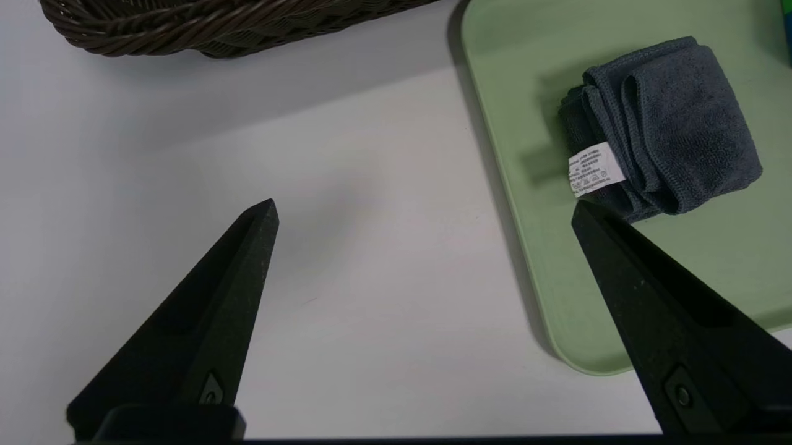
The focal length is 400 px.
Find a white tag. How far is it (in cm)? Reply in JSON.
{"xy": [595, 172], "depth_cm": 23.4}
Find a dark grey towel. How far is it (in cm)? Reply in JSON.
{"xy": [653, 104], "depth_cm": 22.3}
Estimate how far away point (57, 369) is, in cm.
27.9
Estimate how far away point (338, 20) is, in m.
0.265
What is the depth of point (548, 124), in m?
0.269
